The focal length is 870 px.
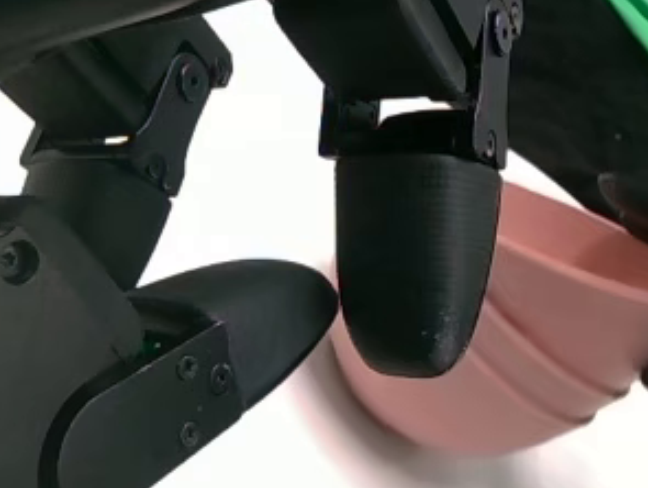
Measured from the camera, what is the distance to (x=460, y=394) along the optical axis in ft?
0.908

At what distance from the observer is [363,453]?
310 mm

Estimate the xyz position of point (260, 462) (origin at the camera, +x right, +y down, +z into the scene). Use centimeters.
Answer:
(-1.9, 6.6, 27.5)

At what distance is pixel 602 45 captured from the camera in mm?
917

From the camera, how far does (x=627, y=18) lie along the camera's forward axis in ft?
2.960

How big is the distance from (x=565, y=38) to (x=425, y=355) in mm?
855

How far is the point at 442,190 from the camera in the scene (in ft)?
0.438

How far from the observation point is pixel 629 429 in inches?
18.36

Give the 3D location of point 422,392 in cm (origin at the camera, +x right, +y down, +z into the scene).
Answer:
(3.2, 4.7, 28.1)

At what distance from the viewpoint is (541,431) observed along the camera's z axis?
0.282 meters

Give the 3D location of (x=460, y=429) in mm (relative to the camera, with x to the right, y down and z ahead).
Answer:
(44, 60, 285)

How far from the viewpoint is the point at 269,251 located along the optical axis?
13.86 inches

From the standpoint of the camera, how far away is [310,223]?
0.387 meters
